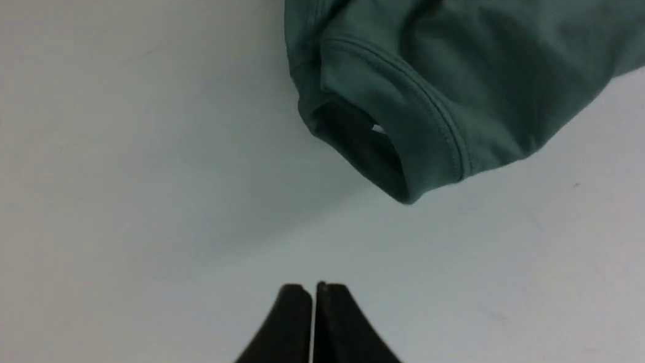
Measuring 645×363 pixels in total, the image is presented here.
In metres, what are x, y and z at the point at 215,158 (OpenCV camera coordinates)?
(-0.057, -0.013, 0.297)

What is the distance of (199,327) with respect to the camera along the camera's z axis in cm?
30.3

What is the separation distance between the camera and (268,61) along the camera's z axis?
29.5 centimetres

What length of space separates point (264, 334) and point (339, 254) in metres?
0.214

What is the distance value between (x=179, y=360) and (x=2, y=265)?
4.28 inches

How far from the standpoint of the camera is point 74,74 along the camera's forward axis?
292 millimetres

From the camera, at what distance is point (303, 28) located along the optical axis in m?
0.251

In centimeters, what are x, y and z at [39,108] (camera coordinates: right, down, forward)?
(-15.1, -3.9, 29.2)

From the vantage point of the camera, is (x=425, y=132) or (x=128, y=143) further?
(x=128, y=143)

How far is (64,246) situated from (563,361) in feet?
0.921

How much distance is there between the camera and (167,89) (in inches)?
11.58

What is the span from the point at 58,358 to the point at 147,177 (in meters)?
0.111

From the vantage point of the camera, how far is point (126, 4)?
29.1cm

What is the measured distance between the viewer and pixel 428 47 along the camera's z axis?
0.793ft

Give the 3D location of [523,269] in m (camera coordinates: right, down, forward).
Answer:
(0.110, 0.048, 0.308)

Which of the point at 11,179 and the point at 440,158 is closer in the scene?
the point at 440,158

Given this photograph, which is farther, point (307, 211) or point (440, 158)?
point (307, 211)

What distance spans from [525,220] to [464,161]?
9.4 cm

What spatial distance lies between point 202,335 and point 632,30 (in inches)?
10.31

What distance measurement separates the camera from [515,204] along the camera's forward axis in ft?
1.002

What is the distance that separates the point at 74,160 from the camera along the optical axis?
0.295m
